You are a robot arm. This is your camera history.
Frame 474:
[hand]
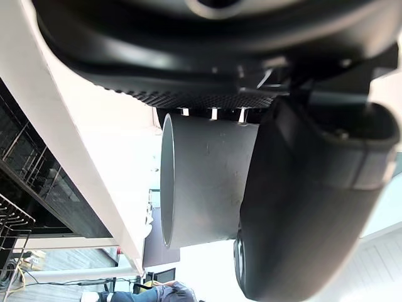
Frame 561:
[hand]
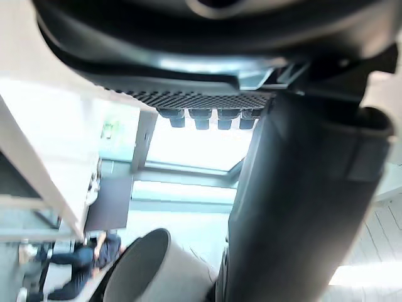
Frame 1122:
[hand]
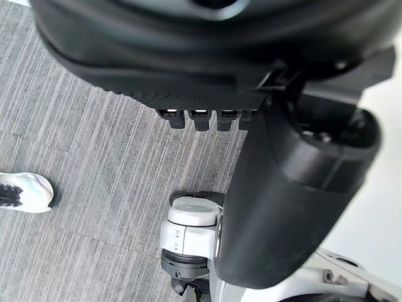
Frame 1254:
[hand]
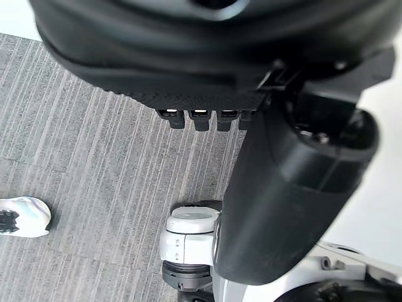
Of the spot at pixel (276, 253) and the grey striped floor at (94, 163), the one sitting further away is the grey striped floor at (94, 163).
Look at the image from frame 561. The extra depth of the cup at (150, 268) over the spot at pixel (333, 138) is 6.8 cm.
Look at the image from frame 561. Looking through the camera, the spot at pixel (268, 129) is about 6.0 cm away.
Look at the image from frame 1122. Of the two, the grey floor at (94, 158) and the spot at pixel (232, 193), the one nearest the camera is the spot at pixel (232, 193).
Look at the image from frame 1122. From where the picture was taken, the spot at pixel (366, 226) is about 26.1 cm away.
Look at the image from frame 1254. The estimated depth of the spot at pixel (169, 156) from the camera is 62.1 cm.
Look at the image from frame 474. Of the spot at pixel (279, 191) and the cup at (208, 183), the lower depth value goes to the spot at pixel (279, 191).
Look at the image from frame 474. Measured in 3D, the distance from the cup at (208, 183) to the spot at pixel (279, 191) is 3.7 cm.
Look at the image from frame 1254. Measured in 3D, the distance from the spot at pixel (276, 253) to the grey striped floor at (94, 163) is 66.2 cm.
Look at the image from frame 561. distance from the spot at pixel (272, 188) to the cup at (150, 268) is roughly 9.9 cm
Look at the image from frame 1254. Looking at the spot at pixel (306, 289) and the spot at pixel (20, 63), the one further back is the spot at pixel (20, 63).
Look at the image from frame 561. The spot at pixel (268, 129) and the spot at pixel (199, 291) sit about 10.9 cm from each other.
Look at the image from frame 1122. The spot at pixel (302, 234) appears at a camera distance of 6.4 cm.
